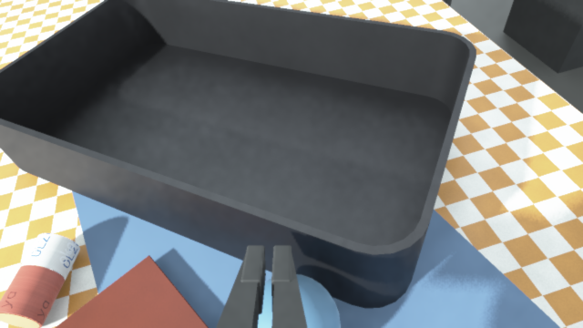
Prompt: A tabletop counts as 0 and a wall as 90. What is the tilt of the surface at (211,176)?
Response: 0°

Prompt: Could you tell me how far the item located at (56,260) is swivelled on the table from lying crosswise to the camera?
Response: 85°

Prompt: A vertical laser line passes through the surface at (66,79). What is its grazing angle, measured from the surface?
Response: 0°

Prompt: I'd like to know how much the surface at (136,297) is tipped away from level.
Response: 0°

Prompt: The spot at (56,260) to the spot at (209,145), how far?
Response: 13.1 centimeters

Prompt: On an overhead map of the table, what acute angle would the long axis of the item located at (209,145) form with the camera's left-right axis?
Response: 25°

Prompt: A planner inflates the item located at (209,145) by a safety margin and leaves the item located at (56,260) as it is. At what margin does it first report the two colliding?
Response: 3.6 centimeters

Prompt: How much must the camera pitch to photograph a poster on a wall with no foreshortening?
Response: 48°

